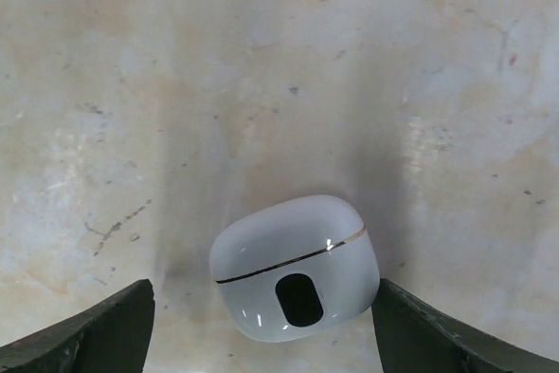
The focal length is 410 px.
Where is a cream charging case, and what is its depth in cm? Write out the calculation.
Pixel: (294, 266)
Edge pixels: (222, 296), (370, 241)
Size in pixels = sqrt((370 - 222)**2 + (296 - 241)**2) = 158 px
True size ~ 5.1 cm
Distance = focal length * true size / size in pixels = 410 * 5.1 / 158 = 13.2 cm
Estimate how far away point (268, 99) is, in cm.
13.6
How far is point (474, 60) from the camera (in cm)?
12.8
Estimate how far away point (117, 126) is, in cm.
14.2
